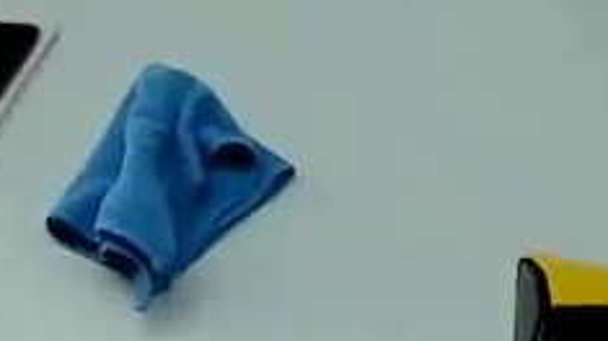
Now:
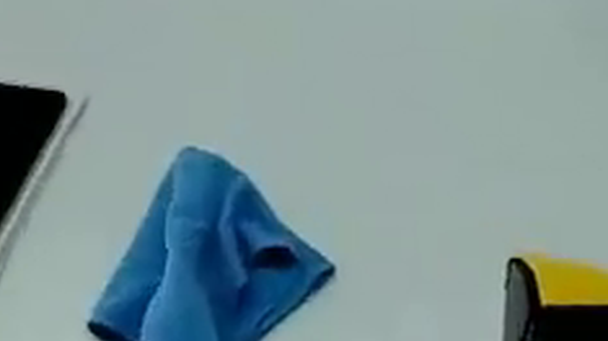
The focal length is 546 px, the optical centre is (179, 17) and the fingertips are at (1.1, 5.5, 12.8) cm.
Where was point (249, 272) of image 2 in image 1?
[207, 170]
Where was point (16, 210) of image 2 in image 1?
out of view
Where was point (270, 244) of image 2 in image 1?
[227, 142]
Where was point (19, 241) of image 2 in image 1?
out of view
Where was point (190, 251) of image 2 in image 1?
[148, 150]
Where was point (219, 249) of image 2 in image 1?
[178, 149]
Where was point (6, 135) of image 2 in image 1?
out of view
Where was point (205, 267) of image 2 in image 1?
[163, 165]
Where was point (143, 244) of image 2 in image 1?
[104, 149]
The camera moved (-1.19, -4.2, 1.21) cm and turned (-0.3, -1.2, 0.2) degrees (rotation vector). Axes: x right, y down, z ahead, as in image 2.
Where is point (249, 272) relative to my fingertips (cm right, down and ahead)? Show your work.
Same point in image 1: (207, 170)
Lens distortion: too large to triangulate
Depth ≈ 20.9 cm
Right of the camera ≈ 2.9 cm
Down from the camera ≈ 10.7 cm
Offset = (right, down, depth) − fingertips = (2.9, 10.7, 20.9) − (1.1, 5.5, 12.8) = (1.8, 5.2, 8.1) cm
Would the fingertips close on that exact spot? no
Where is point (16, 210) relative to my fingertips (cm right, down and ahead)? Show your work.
Same point in image 1: out of view, so can't triangulate
Depth ≈ 25.5 cm
Right of the camera ≈ -8.2 cm
Down from the camera ≈ 9.8 cm
Offset = (right, down, depth) − fingertips = (-8.2, 9.8, 25.5) − (1.1, 5.5, 12.8) = (-9.3, 4.3, 12.7) cm
Would the fingertips close on that exact spot? no
